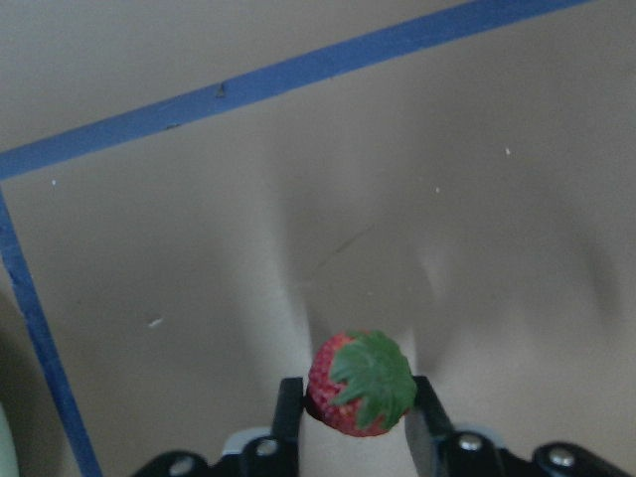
What distance separates the spot at <97, 404> from the camera? -> It's 18.7 centimeters away.
What's the distance between the spot at <217, 425> and the spot at <212, 427>? -> approx 0.2 centimeters
What's the depth of the spot at <498, 432> in this frame? -> I'd say 16.8 centimeters.
Please compute the straight-line distance between the spot at <97, 404> and the spot at <256, 184>. -> Roughly 11.3 centimeters.
